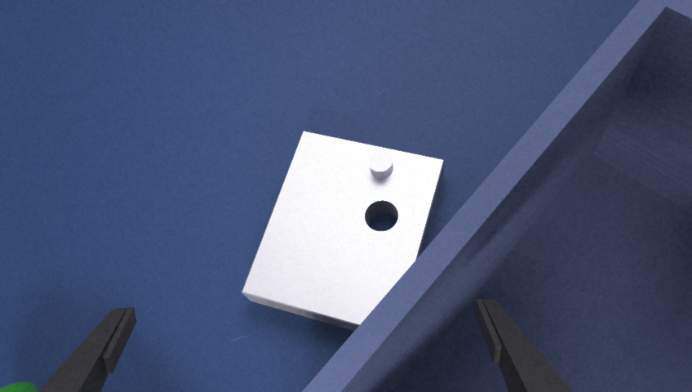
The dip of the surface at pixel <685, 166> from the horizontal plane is 90 deg.
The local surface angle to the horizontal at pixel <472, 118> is 0 deg.
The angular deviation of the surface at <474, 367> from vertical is 90 deg.
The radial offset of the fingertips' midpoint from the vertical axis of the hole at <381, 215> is 6 centimeters.
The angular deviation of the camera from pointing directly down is 26 deg.
